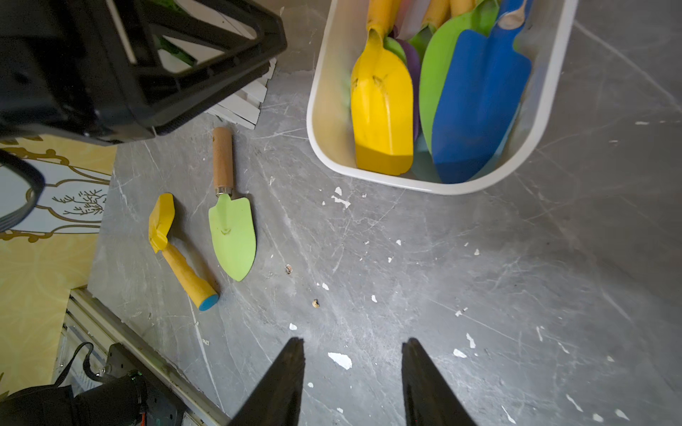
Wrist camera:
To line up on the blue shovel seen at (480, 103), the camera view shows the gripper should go up.
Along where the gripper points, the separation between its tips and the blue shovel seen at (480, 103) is 12.0 centimeters.
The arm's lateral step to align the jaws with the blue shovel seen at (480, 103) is 9.1 centimeters to the right.
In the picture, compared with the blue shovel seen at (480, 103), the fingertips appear lower.
